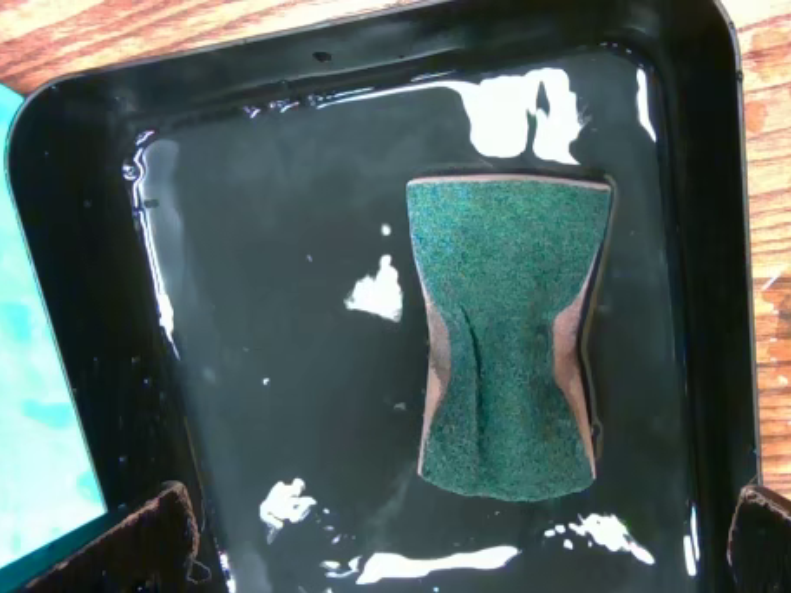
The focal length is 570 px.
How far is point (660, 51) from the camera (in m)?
0.15
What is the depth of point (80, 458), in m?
0.21
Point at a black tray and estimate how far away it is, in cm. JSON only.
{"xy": [240, 401], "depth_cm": 19.9}
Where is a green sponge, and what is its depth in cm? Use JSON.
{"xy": [509, 231], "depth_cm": 15.3}
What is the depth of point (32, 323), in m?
0.20
